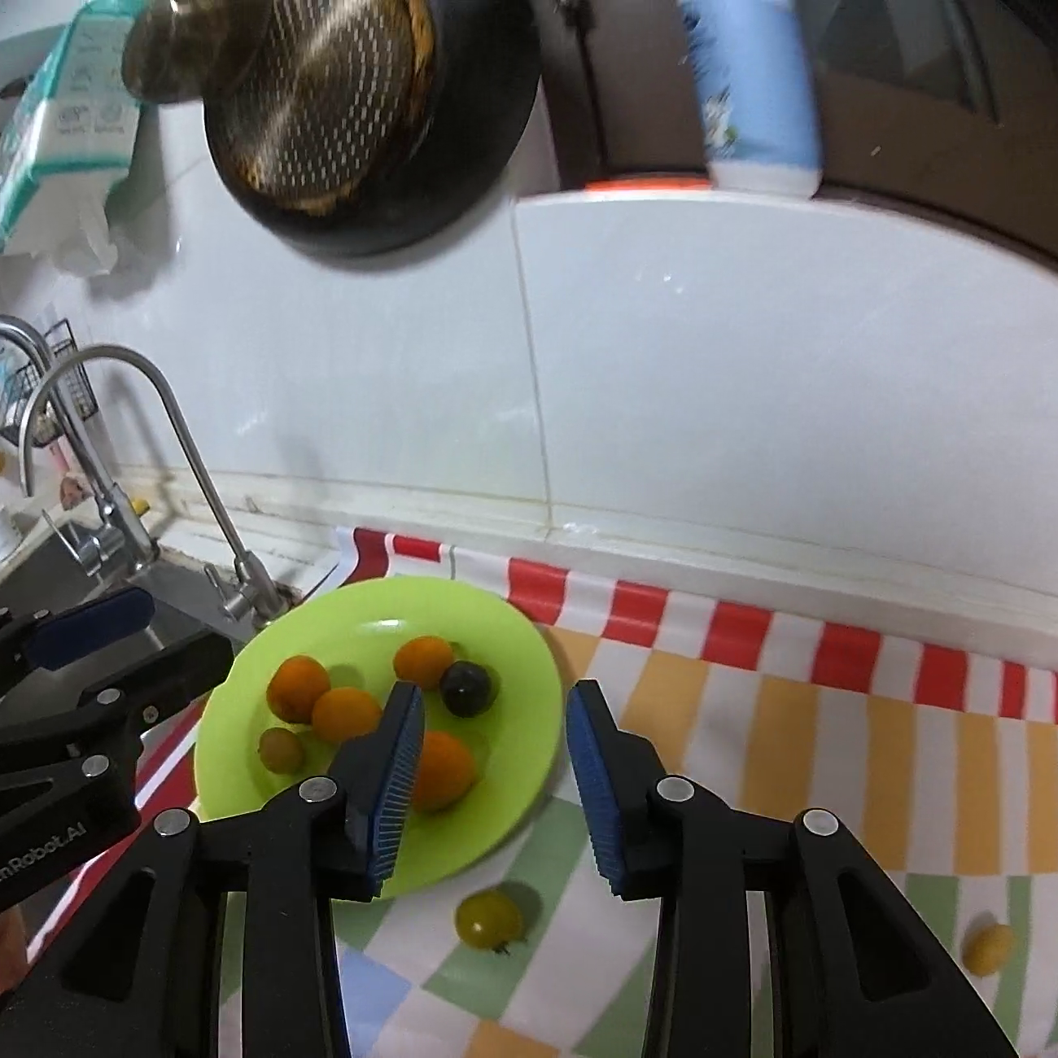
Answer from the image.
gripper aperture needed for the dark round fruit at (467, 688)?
For the dark round fruit at (467, 688), the width is 0.029 meters.
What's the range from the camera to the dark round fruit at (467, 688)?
Relative to the camera, the dark round fruit at (467, 688) sits at a depth of 0.258 meters.
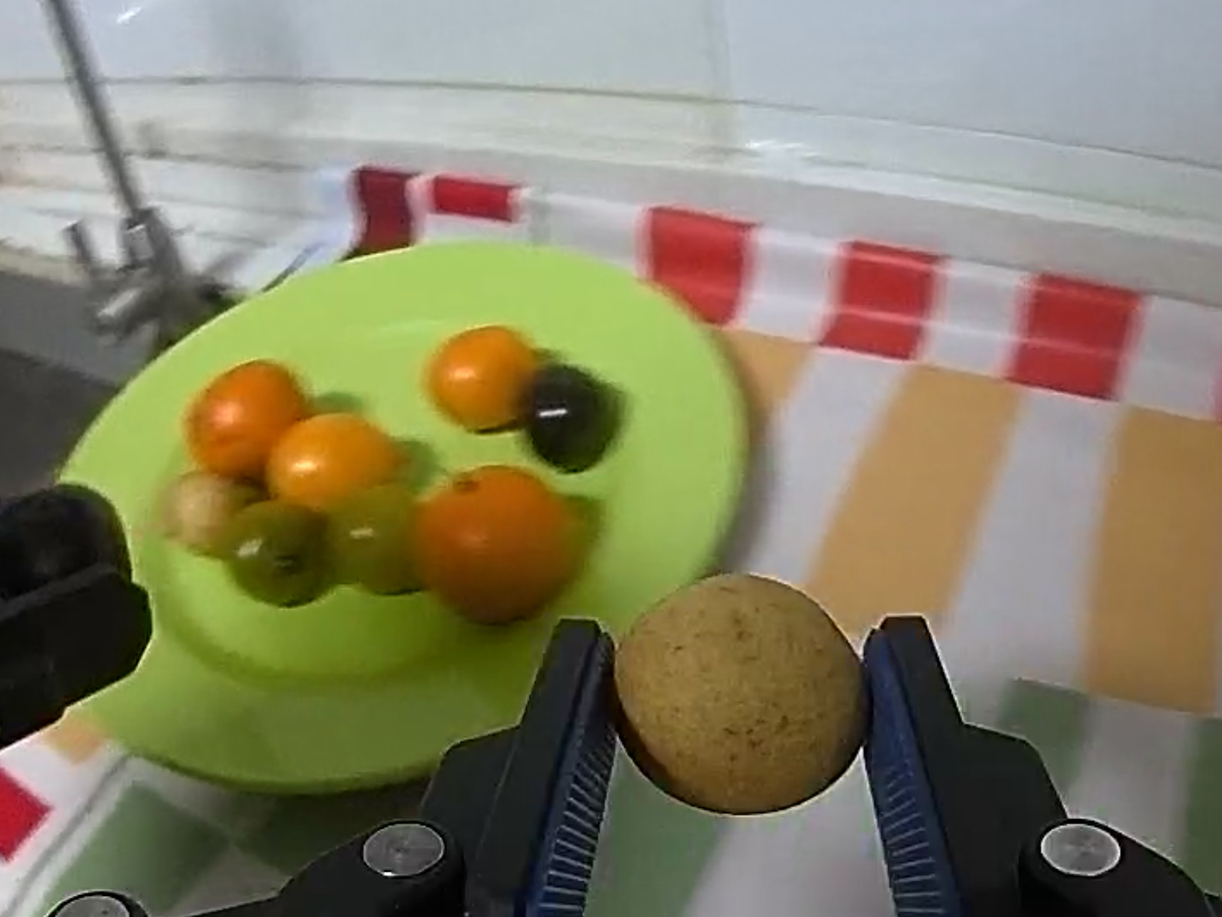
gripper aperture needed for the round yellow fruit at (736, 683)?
For the round yellow fruit at (736, 683), the width is 0.025 meters.
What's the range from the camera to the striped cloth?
Relative to the camera, the striped cloth sits at a depth of 0.285 meters.
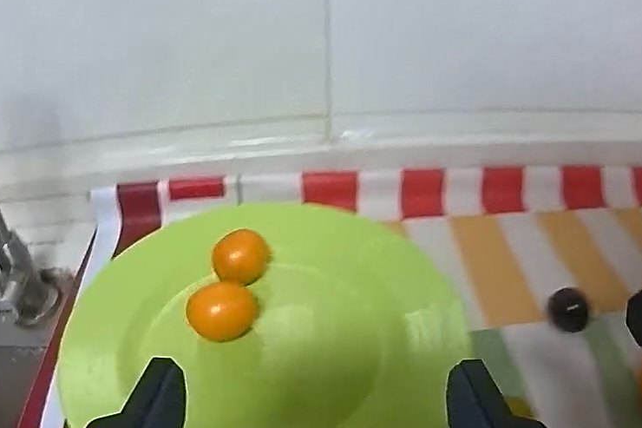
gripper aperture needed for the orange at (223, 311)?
For the orange at (223, 311), the width is 0.038 meters.
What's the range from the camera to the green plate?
Relative to the camera, the green plate sits at a depth of 0.253 meters.
